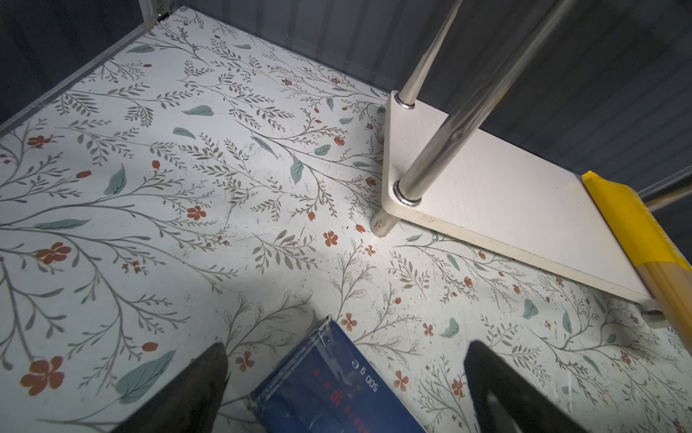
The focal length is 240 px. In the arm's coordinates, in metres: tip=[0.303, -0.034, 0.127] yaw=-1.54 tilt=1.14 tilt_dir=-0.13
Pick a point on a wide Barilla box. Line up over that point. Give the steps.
Wide Barilla box: pixel (325, 393)
Spot straight below the gripper: (304, 379)
Error right in the picture ≈ 0.014 m
Error up in the picture ≈ -0.007 m
Picture right, in the arm's axes = (cos(yaw), sin(yaw)) = (cos(-1.54), sin(-1.54)) = (0.031, -1.000)
Picture up, in the arm's axes = (-sin(yaw), cos(yaw)) = (1.000, 0.031)
Move = error right × picture right + error up × picture up = 0.014 × (0.031, -1.000) + (-0.007) × (1.000, 0.031) = (-0.007, -0.014) m
Target = tip + move = (0.303, -0.034) + (-0.007, -0.014) = (0.296, -0.048) m
Length of the move = √((-0.007)² + (-0.014)²) = 0.016 m
Lined up before the move (within 0.02 m)? 0.016 < 0.02, so yes
